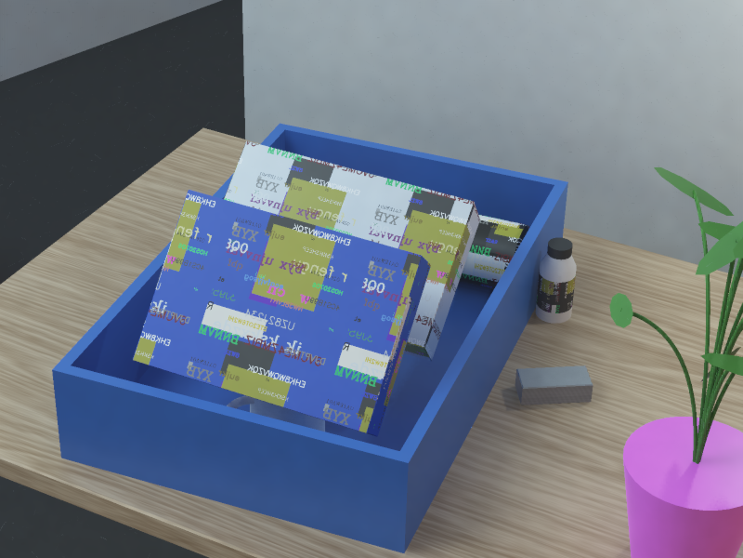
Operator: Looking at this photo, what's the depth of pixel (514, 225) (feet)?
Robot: 6.8
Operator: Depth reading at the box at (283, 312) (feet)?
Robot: 5.6
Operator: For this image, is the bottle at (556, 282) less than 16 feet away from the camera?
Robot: yes
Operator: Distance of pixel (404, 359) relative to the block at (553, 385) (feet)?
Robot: 0.6
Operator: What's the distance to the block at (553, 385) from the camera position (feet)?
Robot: 6.2
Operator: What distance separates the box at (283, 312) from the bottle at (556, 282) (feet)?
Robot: 1.4
